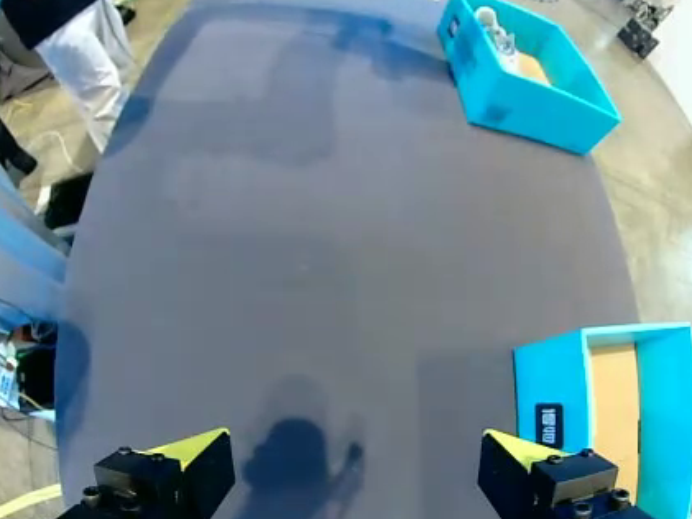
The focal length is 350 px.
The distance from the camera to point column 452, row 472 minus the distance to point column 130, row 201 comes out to -8.6 cm.
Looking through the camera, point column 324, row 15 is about 67.9 cm away.
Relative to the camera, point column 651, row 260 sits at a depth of 155.9 cm.
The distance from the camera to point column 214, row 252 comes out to 42.9 cm.
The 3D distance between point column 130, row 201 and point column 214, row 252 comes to 17.3 cm.
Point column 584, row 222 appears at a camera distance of 53.9 cm.
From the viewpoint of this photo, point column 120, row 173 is 46.0 cm away.
